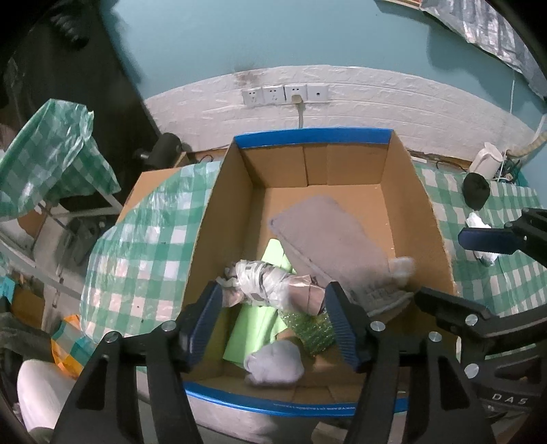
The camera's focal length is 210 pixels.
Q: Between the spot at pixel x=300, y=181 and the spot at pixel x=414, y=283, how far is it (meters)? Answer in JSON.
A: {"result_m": 0.228}
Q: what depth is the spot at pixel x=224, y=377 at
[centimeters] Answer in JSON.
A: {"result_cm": 19.0}
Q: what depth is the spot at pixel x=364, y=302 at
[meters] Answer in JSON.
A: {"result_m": 0.173}
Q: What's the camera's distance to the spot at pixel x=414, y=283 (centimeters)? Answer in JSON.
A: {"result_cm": 18.6}
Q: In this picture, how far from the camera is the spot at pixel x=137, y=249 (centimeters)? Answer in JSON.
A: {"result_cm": 33.4}
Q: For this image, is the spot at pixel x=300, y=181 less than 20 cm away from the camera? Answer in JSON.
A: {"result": false}
